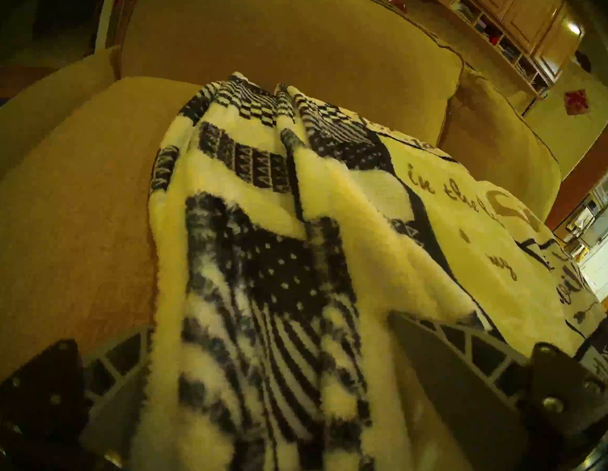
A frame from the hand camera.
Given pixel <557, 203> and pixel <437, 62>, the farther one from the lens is pixel <557, 203>.
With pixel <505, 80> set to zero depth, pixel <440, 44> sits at -148.3 centimetres.
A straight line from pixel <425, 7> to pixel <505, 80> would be 104.1 centimetres long.
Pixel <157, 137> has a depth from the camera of 20.3 centimetres.
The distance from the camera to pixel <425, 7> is 156.9 centimetres.
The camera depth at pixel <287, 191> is 14.5 centimetres.
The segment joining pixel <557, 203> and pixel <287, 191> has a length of 392.7 centimetres.
